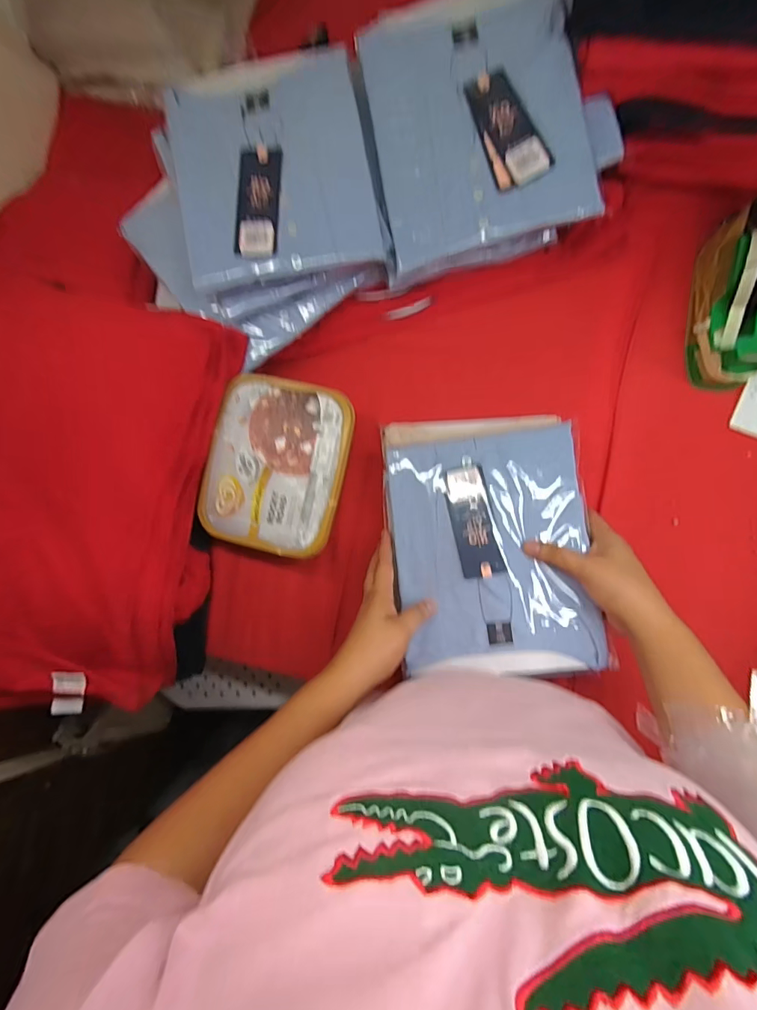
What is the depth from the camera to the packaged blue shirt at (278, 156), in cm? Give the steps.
Opposite edges: (254, 63), (294, 277)
Actual size across the line of sight: about 24.2 cm
Size in the image = sqrt((294 - 254)^2 + (277 - 63)^2) = 218 px
Focal length: about 440 px
Depth = focal length * actual size / size in the image = 440 * 24.2 / 218 = 48.8 cm
